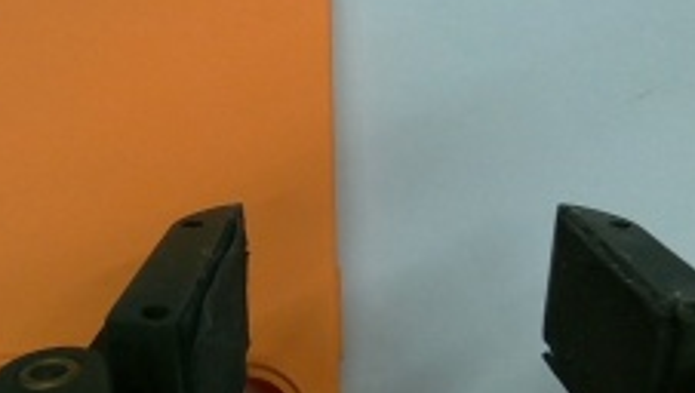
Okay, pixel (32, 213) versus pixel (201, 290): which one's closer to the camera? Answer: pixel (201, 290)
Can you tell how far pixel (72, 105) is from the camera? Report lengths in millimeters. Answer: 136 millimeters
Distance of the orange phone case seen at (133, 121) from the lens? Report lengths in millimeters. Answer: 135 millimeters
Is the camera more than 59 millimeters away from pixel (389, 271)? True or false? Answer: true
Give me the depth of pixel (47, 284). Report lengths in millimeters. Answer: 119 millimeters
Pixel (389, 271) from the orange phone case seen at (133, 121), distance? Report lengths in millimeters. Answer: 59 millimeters
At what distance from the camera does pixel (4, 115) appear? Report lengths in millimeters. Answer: 134 millimeters
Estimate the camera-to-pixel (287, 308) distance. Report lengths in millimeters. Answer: 119 millimeters
